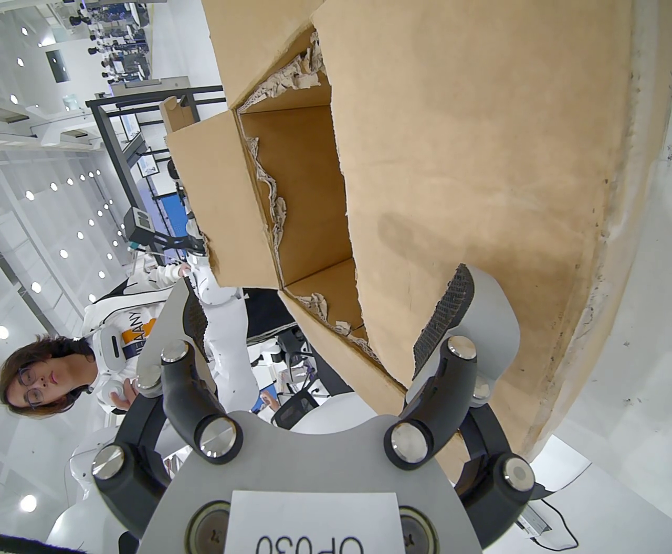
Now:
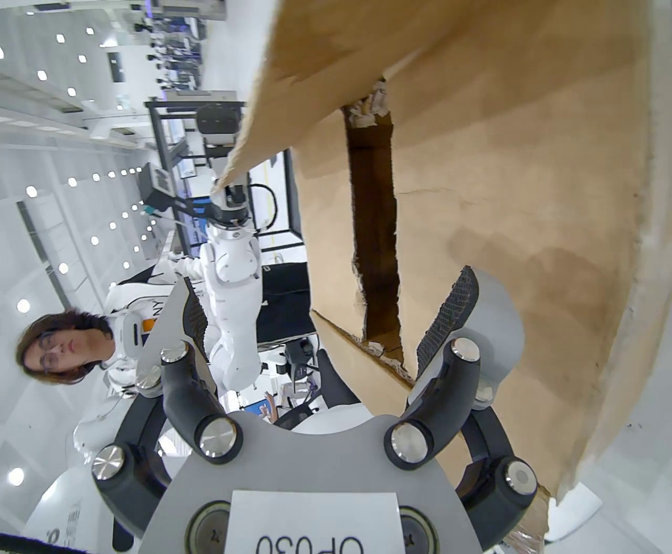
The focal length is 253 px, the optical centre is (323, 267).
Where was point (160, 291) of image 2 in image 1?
[136, 300]
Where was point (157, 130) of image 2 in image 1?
[105, 130]
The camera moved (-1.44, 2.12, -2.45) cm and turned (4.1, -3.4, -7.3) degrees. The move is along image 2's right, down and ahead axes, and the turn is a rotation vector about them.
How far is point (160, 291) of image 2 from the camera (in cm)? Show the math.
In image 1: (136, 300)
Lens distortion: small
With the camera's turn undone = (136, 300) rotated by (-4.1, 3.4, 7.3) degrees = (153, 294)
Shift in x = 153 − 160 = -7 px, too small to triangulate
Estimated depth ≈ 86.3 cm
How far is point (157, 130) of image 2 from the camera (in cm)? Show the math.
In image 1: (105, 130)
Lens distortion: too large to triangulate
Estimated depth ≈ 109.1 cm
